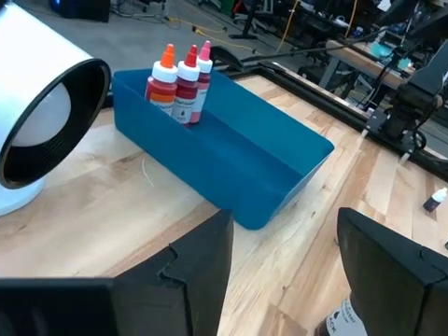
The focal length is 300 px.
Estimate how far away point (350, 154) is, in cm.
60.6
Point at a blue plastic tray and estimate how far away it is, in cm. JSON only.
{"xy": [246, 157], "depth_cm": 44.9}
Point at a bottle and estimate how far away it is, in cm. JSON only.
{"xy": [160, 94], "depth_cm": 35.4}
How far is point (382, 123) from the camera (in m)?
0.74
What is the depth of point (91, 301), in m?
0.04
